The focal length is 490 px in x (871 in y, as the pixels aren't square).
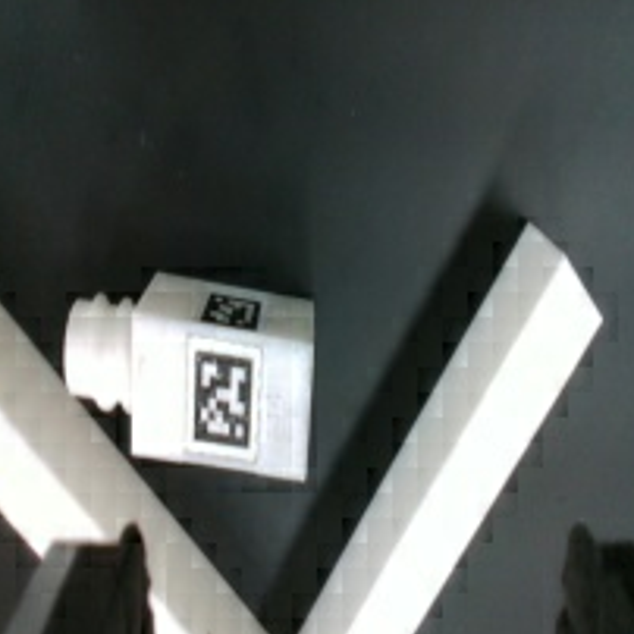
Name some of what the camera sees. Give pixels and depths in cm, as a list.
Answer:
- white angled rail [484, 359]: 18.4 cm

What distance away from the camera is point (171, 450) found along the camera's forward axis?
0.177m

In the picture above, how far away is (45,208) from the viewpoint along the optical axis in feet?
0.628

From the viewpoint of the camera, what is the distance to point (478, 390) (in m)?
0.180

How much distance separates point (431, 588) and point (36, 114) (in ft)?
0.587

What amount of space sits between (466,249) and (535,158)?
32 millimetres

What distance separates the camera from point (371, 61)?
0.604 feet

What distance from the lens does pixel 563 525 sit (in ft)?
0.720

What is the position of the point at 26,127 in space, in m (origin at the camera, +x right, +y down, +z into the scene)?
(-0.108, -0.040, 0.186)

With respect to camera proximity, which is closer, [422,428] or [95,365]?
[95,365]

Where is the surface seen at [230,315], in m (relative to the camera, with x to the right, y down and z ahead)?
(-0.031, 0.000, 0.181)

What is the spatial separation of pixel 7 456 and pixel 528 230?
0.653ft

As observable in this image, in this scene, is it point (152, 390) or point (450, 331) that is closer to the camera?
point (152, 390)

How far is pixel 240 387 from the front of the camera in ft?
0.572

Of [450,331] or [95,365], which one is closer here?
[95,365]

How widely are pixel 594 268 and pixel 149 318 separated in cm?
17.2

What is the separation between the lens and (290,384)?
17.4 centimetres

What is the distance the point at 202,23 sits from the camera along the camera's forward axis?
0.593 ft
